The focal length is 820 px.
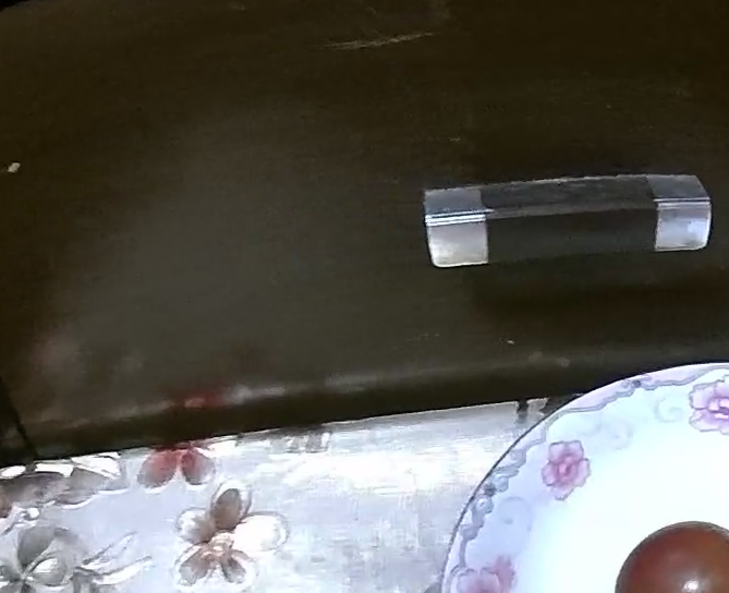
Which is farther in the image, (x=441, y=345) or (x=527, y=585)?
(x=441, y=345)

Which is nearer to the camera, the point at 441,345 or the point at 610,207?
the point at 610,207

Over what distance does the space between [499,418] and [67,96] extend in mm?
189

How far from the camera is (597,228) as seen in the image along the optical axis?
0.804 ft

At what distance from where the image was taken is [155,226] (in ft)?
0.89

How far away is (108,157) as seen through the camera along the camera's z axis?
0.846ft

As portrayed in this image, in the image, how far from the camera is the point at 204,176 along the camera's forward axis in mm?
261

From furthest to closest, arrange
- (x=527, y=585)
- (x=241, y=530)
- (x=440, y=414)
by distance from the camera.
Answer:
(x=440, y=414) > (x=241, y=530) > (x=527, y=585)

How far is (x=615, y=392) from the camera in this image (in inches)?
10.20

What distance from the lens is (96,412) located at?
12.42 inches

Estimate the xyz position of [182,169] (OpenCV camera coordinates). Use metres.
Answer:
(-0.059, -0.043, 0.260)

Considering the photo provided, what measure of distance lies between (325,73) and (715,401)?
16.7 centimetres

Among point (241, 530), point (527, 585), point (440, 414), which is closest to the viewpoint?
point (527, 585)

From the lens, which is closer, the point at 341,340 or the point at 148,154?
the point at 148,154

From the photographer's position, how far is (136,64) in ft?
0.79

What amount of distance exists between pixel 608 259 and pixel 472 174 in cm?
5.7

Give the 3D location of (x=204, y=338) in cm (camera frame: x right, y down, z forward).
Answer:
(-5.9, 1.4, 29.6)

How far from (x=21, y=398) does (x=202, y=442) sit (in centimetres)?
8.1

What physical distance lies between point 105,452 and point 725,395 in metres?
0.24

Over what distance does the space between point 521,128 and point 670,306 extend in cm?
8.8

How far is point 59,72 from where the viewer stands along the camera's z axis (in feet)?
0.79

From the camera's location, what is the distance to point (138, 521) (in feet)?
0.94

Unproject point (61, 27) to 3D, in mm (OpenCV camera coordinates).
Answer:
(-95, -88, 233)
